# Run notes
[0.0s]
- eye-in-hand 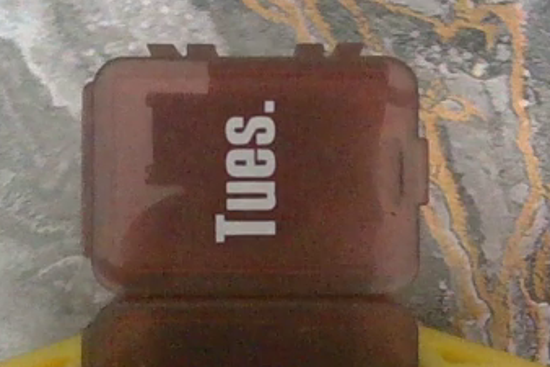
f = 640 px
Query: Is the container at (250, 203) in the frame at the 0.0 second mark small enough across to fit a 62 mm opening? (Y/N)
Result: Y
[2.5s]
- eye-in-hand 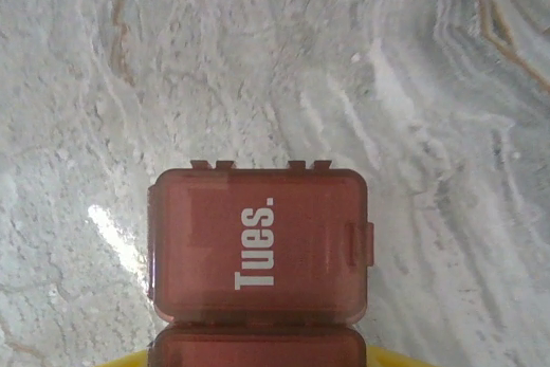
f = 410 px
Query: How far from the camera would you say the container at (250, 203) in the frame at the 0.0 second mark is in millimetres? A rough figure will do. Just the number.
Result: 74
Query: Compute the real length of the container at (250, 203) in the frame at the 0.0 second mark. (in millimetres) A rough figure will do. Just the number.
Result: 40
